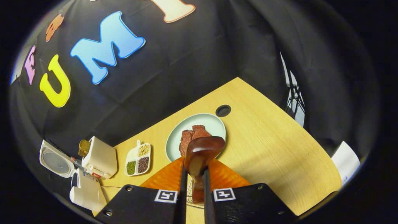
Given the surface at column 200, row 168 and the green plate @ column 177, row 139, the farther one from the lens is the green plate @ column 177, row 139.
Relative to the camera, the surface at column 107, row 69 is deeper than the surface at column 172, row 195 by three hundred sixty-six millimetres.
From the lens, the surface at column 159, row 162 is about three hundred sixty-seven millimetres away.
The surface at column 125, row 42 is more remote from the camera than the surface at column 223, row 137 by eighty-three millimetres.
The surface at column 258, row 152 appears at a camera distance of two hundred forty-nine millimetres.
